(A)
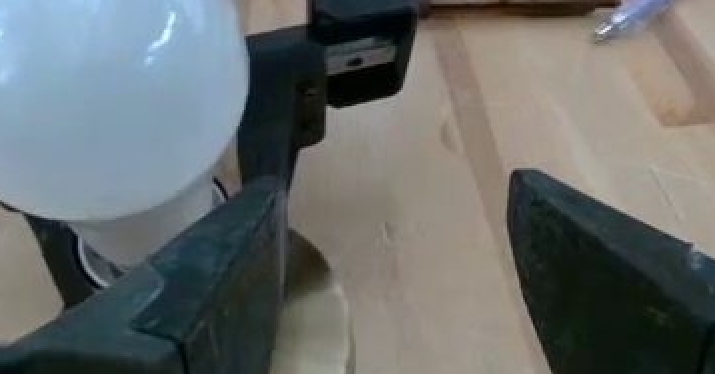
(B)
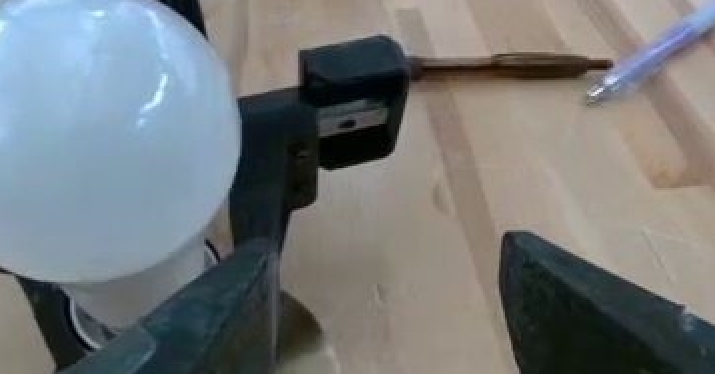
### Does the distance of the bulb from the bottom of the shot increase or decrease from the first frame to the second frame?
decrease

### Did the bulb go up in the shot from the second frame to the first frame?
yes

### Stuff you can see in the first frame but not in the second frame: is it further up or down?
down

